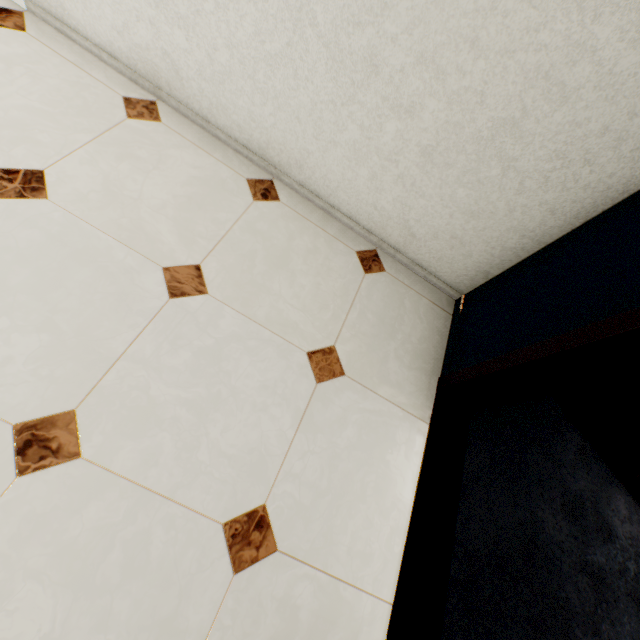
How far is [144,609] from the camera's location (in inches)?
38.3

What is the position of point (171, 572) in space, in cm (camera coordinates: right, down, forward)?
(-48, 81, 103)

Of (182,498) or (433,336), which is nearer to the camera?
(182,498)

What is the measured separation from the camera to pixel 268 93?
1558 millimetres

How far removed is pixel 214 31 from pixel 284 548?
2180 millimetres

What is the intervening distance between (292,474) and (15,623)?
0.85 m

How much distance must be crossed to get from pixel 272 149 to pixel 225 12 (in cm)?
57

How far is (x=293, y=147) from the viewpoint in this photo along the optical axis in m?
1.73

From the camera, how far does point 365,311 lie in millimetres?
1777

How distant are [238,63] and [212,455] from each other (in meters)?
1.74

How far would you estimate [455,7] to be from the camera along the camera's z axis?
1.10 meters

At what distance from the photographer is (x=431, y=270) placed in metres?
2.02

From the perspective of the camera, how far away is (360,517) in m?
1.33

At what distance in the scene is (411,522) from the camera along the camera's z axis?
55.1 inches

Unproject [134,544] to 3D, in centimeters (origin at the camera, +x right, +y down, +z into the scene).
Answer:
(-59, 72, 102)

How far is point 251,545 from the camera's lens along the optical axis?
114 cm

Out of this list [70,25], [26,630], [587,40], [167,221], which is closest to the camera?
[26,630]

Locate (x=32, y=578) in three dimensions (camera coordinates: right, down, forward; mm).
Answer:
(-816, 734, 909)

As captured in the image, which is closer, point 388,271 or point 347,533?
point 347,533

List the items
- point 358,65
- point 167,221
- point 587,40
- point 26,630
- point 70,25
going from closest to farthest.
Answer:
point 26,630
point 587,40
point 358,65
point 167,221
point 70,25

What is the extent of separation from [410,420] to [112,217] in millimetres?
1690

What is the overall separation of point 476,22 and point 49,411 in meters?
1.97

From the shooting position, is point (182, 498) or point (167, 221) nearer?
point (182, 498)
